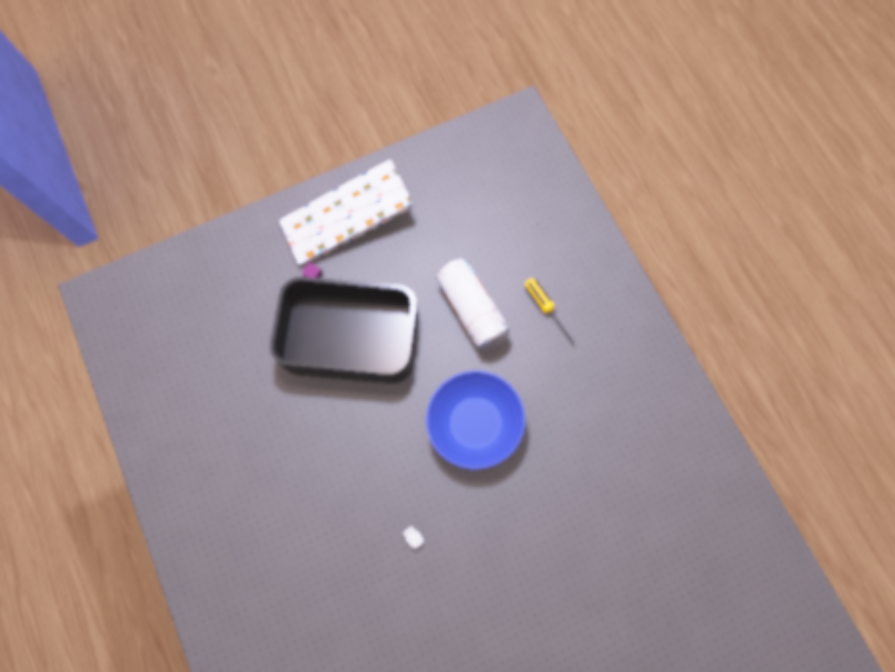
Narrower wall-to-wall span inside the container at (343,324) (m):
0.12
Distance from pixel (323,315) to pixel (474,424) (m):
0.28
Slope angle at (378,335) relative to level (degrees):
0
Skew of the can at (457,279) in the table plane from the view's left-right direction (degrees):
61
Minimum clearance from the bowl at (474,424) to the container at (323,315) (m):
0.05
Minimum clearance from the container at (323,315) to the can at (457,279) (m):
0.05
